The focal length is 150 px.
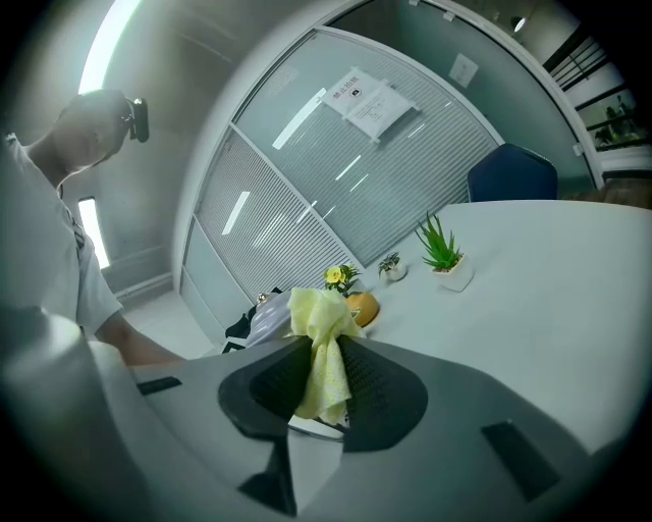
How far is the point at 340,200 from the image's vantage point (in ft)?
2.867

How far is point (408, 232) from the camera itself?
0.780 meters

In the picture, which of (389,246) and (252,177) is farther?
(252,177)

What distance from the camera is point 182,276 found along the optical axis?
2131 millimetres

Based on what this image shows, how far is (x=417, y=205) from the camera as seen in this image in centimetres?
72.1

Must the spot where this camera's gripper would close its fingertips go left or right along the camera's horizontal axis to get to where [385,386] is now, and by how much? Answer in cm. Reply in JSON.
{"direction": "right", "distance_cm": 3.7}

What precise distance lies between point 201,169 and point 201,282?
148.9 cm

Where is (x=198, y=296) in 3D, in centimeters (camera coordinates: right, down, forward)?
(-199.2, 58.2, 202.0)

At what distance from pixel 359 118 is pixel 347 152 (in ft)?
0.698

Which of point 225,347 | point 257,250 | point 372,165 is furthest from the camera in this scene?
point 257,250

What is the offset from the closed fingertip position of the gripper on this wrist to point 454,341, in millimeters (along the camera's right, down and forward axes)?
(169, 48, 36)

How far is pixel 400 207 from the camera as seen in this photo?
2.487 feet

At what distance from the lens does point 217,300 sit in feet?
5.763

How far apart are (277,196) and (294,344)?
1.094 metres

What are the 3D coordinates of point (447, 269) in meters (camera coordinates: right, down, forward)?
(0.192, 0.016, 0.200)

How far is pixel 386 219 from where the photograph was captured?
0.807m

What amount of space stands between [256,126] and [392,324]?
149.6cm

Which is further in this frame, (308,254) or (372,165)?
(308,254)

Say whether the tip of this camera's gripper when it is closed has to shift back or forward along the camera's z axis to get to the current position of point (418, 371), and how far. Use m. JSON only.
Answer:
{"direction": "back", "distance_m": 0.054}

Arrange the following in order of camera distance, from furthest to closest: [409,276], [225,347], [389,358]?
[409,276] > [225,347] > [389,358]

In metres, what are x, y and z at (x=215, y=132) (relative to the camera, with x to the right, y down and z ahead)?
(-1.065, -1.262, 1.065)

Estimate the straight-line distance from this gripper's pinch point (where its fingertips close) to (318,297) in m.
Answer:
0.026

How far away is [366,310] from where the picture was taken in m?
0.346

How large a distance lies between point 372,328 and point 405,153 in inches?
33.94

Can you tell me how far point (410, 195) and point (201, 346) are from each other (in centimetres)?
372.1

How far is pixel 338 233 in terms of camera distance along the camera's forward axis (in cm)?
93.7

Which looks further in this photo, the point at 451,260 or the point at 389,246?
the point at 389,246
